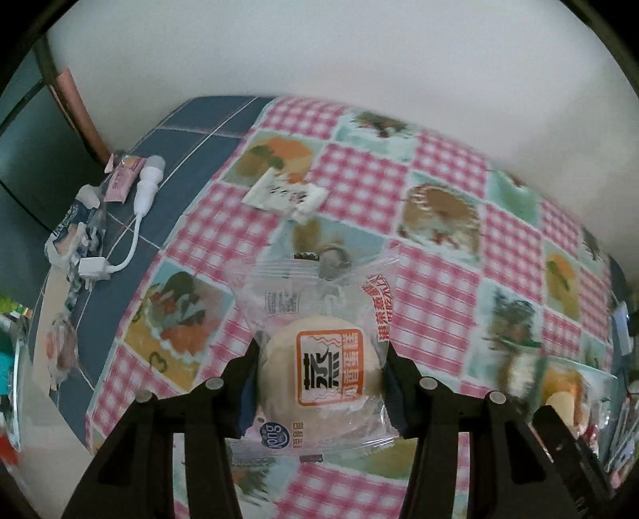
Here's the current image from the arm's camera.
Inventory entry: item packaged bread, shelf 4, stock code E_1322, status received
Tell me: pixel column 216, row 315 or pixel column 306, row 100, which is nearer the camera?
Pixel column 216, row 315, it seems.
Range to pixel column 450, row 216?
282 millimeters or so.
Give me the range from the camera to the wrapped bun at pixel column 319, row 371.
83 millimeters.
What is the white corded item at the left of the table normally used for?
Supplying power to electrical devices
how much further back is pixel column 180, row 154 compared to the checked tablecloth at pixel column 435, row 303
It's 103 millimeters deeper.
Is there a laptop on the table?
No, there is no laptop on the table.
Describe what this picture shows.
A black gripper holds a clear plastic package of round, pale bread over a table with a pink-and-white checked cloth printed with food pictures, with other packets and a white power cord around it.
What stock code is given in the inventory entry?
E_1322
